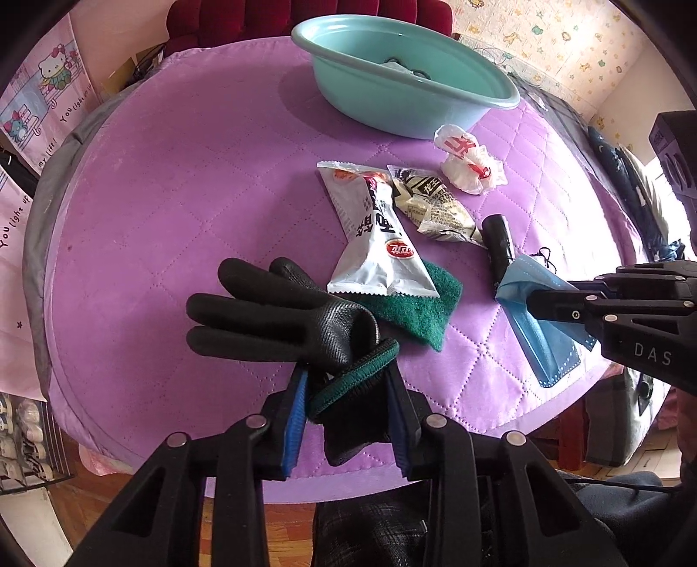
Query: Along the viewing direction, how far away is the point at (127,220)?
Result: ~18.1 cm
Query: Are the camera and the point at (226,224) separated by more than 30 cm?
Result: Nope
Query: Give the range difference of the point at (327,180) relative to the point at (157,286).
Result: ~3.4 cm
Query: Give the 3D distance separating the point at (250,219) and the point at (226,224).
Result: ~2.0 cm
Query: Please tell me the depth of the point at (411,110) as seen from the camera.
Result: ~19.7 cm
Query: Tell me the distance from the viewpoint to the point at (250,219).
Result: ~20.1 cm
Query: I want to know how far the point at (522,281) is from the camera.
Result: ~13.9 cm
